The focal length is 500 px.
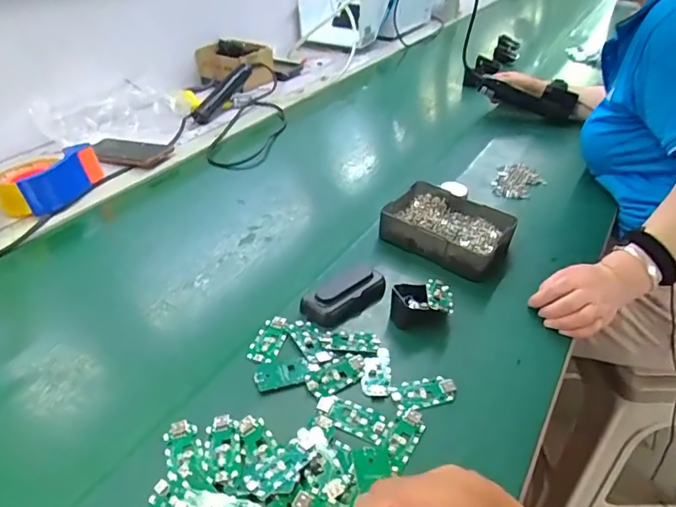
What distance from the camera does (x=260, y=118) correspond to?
109.6cm

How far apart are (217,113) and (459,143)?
0.523 metres

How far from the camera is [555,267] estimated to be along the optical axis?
2.202ft

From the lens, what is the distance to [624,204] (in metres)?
0.803

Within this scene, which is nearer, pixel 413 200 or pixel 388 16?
pixel 413 200

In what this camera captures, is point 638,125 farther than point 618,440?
No

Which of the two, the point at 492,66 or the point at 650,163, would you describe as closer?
the point at 650,163

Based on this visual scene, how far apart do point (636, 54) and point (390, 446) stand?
0.636 m

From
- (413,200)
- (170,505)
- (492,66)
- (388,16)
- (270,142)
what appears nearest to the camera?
(170,505)

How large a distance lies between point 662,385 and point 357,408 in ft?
2.038

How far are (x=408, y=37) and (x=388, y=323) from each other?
71.05 inches

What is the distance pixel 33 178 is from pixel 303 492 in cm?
62.2

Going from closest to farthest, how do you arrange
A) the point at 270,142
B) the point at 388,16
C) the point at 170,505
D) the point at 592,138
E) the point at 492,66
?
1. the point at 170,505
2. the point at 592,138
3. the point at 270,142
4. the point at 492,66
5. the point at 388,16

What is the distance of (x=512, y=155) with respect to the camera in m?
0.928

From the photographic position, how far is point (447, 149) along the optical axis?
108.5cm

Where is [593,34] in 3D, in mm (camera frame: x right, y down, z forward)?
(906, -778, 1758)

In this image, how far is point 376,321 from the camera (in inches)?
22.29

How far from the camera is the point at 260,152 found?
3.030ft

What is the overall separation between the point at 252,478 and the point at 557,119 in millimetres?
964

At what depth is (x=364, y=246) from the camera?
67.9cm

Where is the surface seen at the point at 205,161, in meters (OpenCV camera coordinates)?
(-0.244, -0.170, 0.911)

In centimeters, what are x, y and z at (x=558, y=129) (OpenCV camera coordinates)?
(46.3, -26.1, 104.0)

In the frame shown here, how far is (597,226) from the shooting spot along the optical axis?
842 mm
